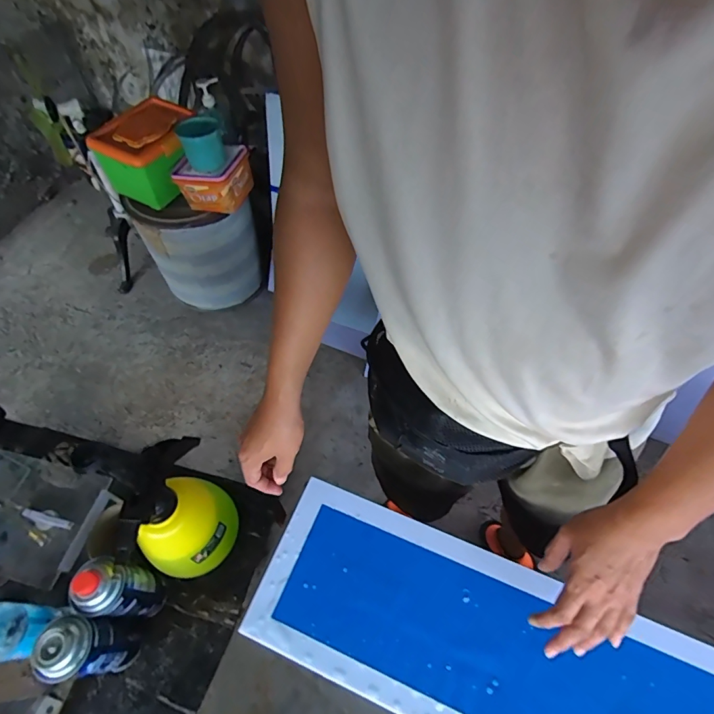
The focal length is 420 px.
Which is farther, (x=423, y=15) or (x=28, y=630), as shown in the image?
(x=28, y=630)

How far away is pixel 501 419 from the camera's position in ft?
1.379

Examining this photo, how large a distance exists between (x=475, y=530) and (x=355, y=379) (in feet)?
2.043

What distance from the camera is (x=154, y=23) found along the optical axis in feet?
5.334

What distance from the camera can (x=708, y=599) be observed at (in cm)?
122.2

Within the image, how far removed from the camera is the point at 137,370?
5.132 ft

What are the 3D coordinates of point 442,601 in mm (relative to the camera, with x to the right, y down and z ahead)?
(107, 305, 529)

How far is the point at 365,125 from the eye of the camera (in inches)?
10.12

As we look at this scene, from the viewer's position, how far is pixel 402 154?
0.259 m

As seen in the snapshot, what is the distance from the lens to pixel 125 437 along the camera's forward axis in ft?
4.593

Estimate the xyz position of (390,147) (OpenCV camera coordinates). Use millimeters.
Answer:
(21, -128, 259)

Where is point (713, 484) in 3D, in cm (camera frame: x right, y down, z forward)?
(32.0, 11.5, 38.1)

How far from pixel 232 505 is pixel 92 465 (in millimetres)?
309

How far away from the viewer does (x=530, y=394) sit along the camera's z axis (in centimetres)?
37.6

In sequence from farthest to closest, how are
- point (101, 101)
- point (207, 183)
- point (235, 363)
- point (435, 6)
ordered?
point (101, 101) → point (235, 363) → point (207, 183) → point (435, 6)

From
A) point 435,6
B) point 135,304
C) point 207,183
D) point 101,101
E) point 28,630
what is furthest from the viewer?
point 101,101

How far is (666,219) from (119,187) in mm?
1514

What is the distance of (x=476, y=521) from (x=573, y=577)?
89.5 cm

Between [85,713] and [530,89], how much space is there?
2.871 feet

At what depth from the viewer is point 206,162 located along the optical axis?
121.7 centimetres

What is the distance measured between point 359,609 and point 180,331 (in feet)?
4.585

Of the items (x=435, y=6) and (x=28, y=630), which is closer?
(x=435, y=6)

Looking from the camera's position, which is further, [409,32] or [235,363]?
[235,363]
